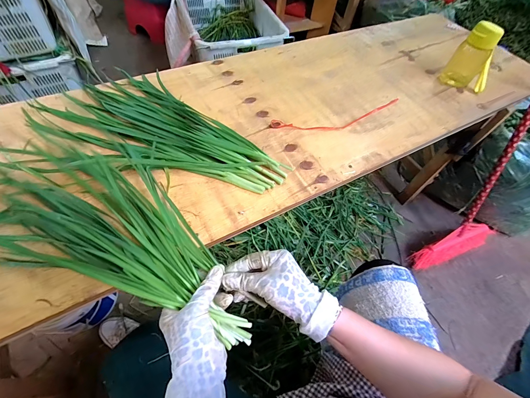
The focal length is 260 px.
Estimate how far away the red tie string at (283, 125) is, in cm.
56.5
